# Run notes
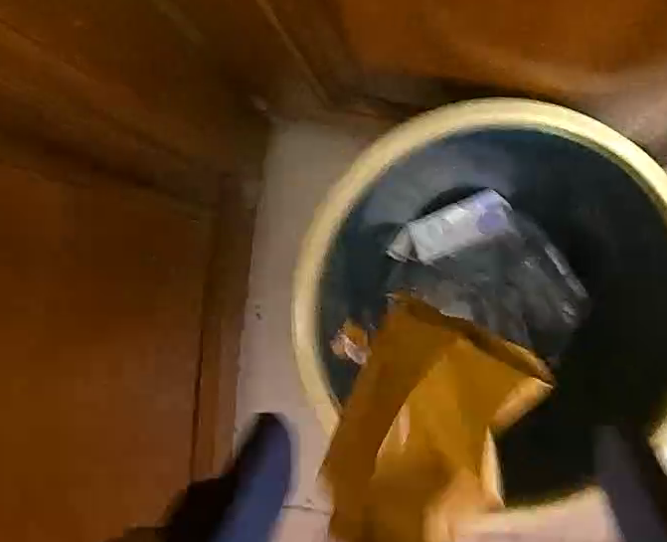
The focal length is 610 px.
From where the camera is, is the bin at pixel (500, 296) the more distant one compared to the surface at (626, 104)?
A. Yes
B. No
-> A
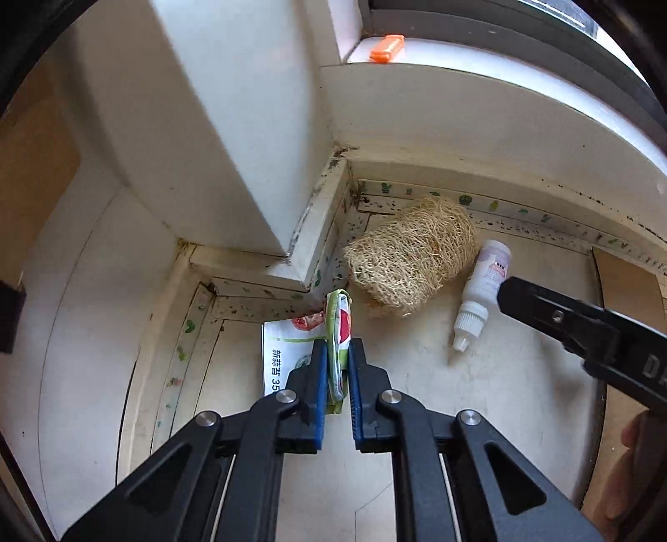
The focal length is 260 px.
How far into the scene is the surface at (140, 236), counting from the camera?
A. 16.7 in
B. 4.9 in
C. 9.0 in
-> B
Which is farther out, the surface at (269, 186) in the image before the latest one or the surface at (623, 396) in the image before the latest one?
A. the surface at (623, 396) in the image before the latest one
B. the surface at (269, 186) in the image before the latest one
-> B
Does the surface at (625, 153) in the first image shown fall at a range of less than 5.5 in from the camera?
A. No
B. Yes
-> A
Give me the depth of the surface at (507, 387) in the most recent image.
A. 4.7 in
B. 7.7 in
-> A
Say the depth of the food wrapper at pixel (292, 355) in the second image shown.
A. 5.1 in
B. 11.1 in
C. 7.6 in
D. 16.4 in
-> A
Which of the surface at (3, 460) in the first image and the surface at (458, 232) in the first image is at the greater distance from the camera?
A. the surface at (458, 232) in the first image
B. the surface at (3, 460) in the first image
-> A
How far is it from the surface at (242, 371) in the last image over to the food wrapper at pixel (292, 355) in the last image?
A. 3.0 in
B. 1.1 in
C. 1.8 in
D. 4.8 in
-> C
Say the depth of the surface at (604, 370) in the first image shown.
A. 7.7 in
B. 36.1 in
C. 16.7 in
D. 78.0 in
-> C
